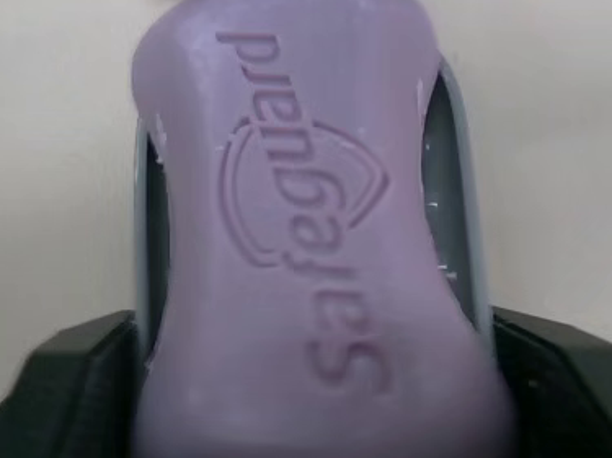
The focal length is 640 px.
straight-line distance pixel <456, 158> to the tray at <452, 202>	0.8 centimeters.
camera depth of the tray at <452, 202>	9.9 centimeters.
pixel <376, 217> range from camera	8.3 centimeters.
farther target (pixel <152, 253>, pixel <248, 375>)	Pixel <152, 253>.
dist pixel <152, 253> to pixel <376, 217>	3.4 centimeters.
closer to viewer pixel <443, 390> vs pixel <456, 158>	Pixel <443, 390>.
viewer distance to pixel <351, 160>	8.8 centimeters.
